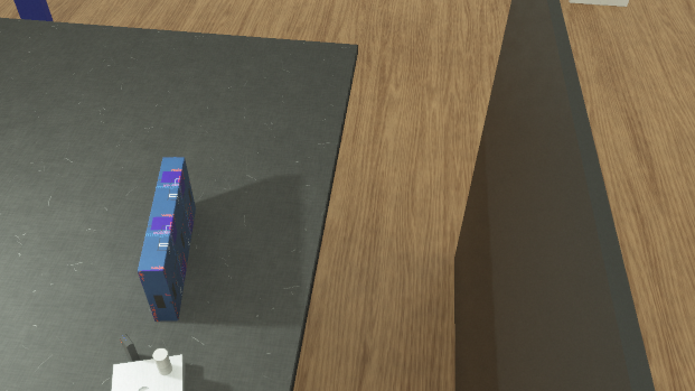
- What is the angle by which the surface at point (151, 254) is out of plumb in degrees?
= 90
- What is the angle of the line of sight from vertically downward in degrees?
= 46
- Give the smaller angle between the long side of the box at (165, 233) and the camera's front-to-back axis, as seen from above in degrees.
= 4
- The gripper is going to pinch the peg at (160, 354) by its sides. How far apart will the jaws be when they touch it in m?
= 0.02
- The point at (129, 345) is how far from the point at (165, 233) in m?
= 0.16
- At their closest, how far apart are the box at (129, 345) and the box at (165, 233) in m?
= 0.06
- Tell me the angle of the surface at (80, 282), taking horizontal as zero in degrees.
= 0
